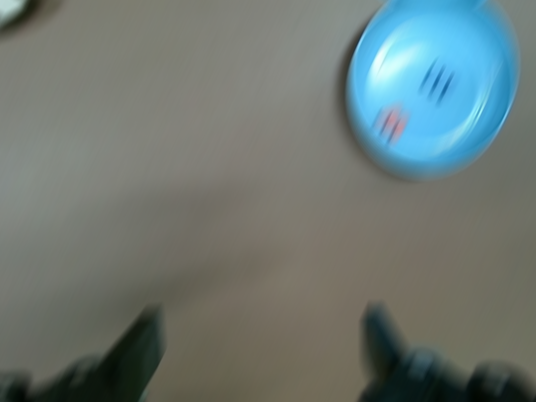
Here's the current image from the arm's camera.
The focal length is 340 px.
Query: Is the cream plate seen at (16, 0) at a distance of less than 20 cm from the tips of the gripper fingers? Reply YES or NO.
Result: NO
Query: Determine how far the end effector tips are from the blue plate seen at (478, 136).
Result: 36.5 cm
